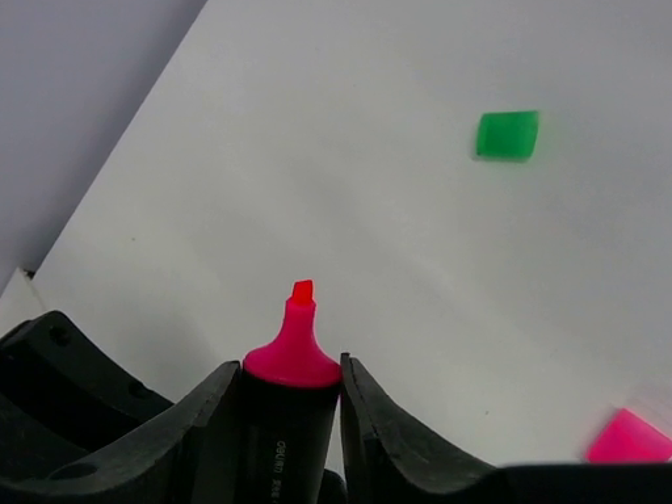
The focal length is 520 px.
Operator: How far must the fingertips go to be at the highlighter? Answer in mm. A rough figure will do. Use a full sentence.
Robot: Distance from the claw tips to the highlighter is estimated at 12 mm.
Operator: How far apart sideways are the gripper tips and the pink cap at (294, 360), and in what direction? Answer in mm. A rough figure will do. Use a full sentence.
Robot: The TCP must translate sideways to align with the pink cap at (294, 360), by 1 mm right.
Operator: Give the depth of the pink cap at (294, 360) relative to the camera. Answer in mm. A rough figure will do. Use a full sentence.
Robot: The pink cap at (294, 360) has a depth from the camera of 139 mm.
